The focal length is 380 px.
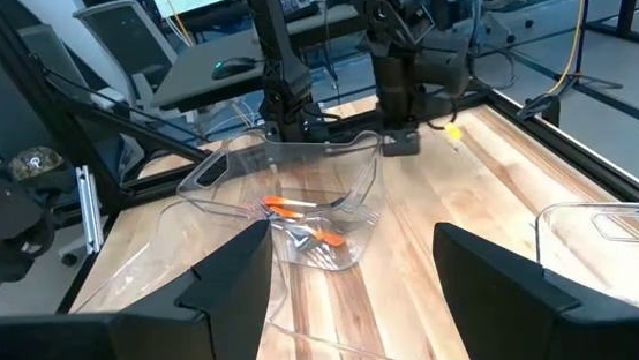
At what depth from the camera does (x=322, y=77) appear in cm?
339.3

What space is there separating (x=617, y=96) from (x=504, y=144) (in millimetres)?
2133

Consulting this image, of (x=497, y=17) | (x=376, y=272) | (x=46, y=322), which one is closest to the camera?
(x=46, y=322)

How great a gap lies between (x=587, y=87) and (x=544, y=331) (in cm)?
279.9

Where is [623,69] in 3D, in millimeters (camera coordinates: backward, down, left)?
(-2322, -709, -1958)

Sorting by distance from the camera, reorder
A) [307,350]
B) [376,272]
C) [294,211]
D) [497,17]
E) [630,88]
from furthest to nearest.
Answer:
[497,17] → [630,88] → [294,211] → [376,272] → [307,350]

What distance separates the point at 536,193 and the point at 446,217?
0.395 ft

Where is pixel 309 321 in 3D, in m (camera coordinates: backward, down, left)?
(-0.412, 0.154, 0.010)

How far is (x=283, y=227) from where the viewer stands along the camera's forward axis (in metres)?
0.542

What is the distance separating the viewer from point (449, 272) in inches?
3.77

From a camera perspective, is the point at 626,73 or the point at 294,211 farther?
the point at 626,73

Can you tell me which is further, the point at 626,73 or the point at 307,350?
the point at 626,73

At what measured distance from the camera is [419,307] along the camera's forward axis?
0.392 meters

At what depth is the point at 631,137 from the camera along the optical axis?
1.791m

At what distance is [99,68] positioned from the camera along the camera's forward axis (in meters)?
2.836

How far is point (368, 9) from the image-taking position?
457mm

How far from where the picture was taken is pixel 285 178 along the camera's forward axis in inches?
25.84

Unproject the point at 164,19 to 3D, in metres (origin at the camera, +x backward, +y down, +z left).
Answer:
(-2.922, -1.267, 1.220)

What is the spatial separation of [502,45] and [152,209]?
10.683 feet

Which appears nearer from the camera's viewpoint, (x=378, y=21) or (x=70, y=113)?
(x=378, y=21)

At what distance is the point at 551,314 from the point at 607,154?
2161 mm

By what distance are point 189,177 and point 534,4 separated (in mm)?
4026

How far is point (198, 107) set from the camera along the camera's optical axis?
105.7cm
